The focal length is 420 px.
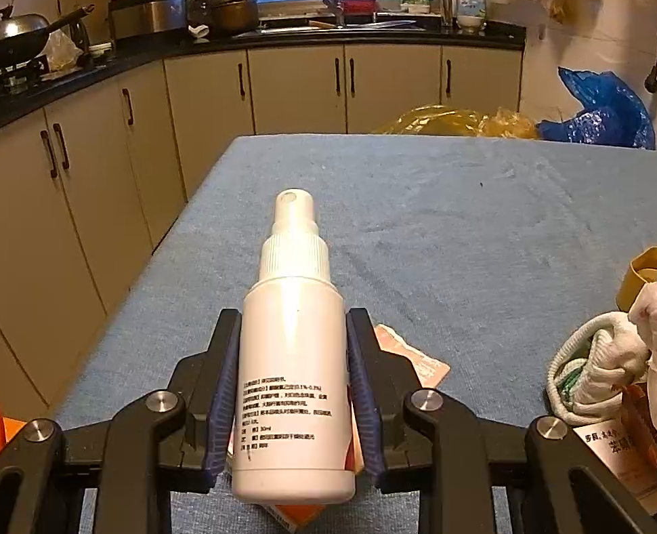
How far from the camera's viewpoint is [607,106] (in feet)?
2.29

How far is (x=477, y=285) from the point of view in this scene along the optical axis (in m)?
0.28

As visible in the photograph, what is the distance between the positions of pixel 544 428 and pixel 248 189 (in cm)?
36.5

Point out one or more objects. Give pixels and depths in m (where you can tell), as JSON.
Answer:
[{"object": "orange packet", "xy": [424, 368]}, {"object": "blue-clothed table", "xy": [467, 223], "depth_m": 0.343}, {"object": "white spray bottle", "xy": [294, 359], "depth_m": 0.098}]

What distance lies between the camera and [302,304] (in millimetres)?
108

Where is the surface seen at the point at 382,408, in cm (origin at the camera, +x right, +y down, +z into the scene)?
(1.1, 3.0, 8.3)

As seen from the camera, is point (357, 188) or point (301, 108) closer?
point (357, 188)

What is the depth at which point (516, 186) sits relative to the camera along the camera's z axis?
406mm

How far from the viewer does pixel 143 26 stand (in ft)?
4.30

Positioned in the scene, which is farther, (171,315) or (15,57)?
(15,57)

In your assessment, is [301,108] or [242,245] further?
[301,108]

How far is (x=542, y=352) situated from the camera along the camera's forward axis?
0.729 feet

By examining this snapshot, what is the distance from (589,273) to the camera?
11.03 inches

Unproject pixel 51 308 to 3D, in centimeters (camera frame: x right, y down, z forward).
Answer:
(-71.3, 13.2, 91.0)

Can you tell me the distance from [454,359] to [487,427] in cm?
14.9

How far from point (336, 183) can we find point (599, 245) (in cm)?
26.2

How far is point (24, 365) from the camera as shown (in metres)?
0.79

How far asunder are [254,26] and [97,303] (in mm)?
1398
